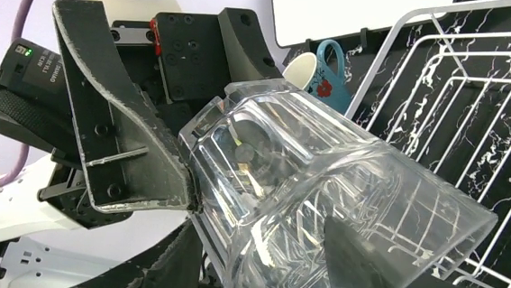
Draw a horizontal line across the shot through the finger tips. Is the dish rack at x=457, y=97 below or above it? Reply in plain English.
In the shot, the dish rack at x=457, y=97 is above the finger tips.
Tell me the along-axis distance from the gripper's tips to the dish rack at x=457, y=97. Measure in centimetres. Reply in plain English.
The axial distance from the jaws to the dish rack at x=457, y=97 is 26.9 centimetres.
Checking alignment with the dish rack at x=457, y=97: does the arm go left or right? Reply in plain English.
To line up with the dish rack at x=457, y=97, the gripper must shift right.
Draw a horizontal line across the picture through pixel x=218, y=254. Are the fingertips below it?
No.
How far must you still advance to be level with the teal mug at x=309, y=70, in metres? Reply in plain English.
The teal mug at x=309, y=70 lies ahead of the gripper tips, along the gripper axis, by 0.374 metres.
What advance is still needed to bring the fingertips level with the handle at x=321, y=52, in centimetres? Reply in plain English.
Counting only the direction the gripper points, the handle at x=321, y=52 is ahead of the jaw tips by 40.3 centimetres.
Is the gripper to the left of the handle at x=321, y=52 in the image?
yes
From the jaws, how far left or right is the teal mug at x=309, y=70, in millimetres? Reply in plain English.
The left/right displacement of the teal mug at x=309, y=70 relative to the tool tip is 65 millimetres to the right.
